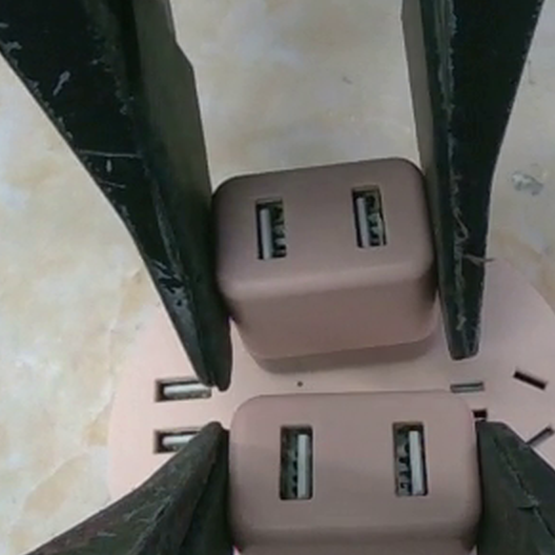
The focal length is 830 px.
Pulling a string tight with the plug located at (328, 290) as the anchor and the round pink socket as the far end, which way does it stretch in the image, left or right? right
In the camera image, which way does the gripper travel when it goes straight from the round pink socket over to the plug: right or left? left
